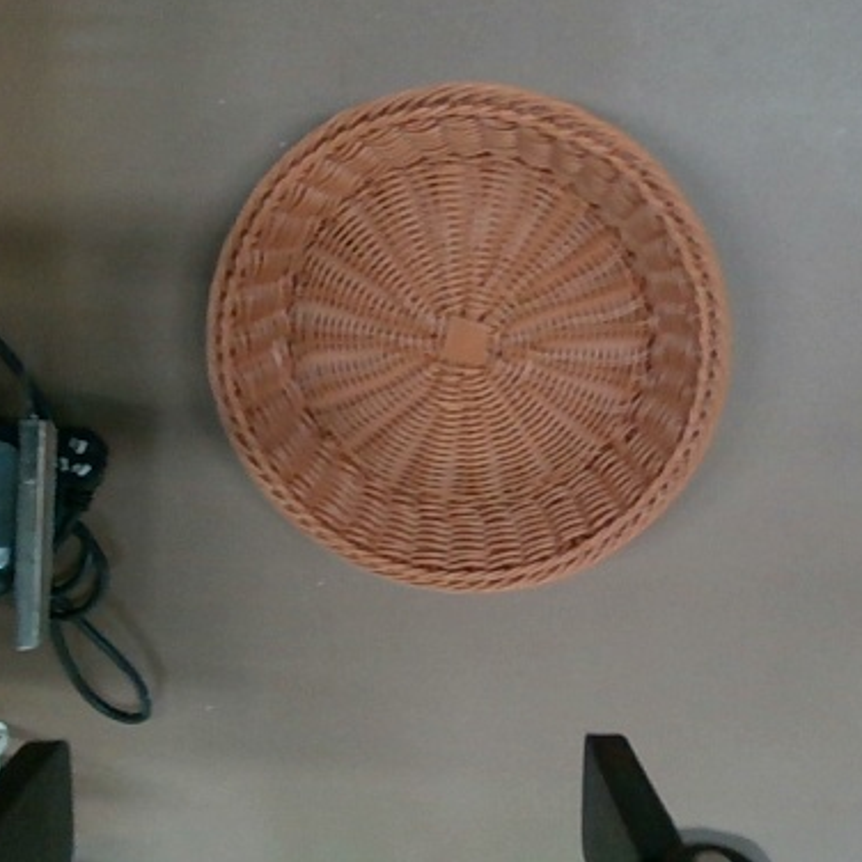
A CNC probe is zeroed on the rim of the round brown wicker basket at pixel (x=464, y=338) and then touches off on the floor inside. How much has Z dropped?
~4.5 centimetres.
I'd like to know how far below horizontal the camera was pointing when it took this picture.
~70 degrees.
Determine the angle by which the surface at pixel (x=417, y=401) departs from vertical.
~89 degrees.
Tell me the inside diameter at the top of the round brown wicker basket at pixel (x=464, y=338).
~27.3 centimetres.
